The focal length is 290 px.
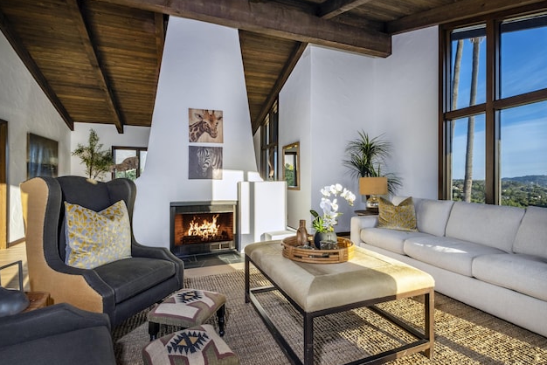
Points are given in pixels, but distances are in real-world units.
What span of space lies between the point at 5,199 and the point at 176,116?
3.04 metres

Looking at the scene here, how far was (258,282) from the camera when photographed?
3.03m

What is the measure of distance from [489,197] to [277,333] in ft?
11.2

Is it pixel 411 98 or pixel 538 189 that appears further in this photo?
pixel 411 98

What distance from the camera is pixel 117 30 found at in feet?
16.0

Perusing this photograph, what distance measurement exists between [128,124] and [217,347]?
7.98 metres

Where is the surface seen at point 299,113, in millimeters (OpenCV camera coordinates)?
(513, -1379, 5743)

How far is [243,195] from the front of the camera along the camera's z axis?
4.27 meters

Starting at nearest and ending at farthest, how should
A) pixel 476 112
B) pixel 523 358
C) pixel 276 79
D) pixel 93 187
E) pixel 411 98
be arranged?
pixel 523 358 < pixel 93 187 < pixel 476 112 < pixel 411 98 < pixel 276 79

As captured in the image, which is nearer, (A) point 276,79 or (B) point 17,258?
(B) point 17,258

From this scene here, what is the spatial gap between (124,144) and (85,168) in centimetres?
114

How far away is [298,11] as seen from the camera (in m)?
4.39

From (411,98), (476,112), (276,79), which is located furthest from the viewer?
(276,79)

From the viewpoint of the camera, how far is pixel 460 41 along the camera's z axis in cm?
418

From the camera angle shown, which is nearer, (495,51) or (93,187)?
(93,187)

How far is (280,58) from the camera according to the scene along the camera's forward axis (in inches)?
237

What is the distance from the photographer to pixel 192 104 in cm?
433

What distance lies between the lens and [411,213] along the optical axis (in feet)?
11.6

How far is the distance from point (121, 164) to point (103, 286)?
4334 mm

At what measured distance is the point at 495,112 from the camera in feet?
12.1

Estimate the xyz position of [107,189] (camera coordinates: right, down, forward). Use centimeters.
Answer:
(-147, 6, 256)

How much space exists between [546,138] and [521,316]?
2.27 metres

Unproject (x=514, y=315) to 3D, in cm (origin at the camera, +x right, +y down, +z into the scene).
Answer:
(173, 96, 208)
